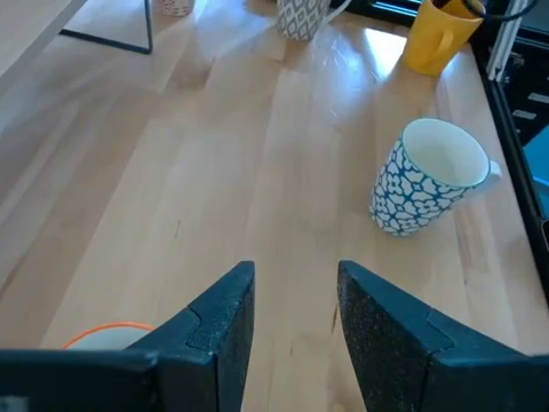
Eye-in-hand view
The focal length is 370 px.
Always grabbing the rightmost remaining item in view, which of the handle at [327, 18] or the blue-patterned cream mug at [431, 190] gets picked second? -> the handle
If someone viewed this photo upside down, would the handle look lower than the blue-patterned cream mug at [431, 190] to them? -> yes
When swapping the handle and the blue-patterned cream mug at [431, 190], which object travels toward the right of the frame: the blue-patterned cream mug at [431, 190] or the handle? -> the handle
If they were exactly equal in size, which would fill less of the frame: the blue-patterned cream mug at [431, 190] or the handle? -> the handle
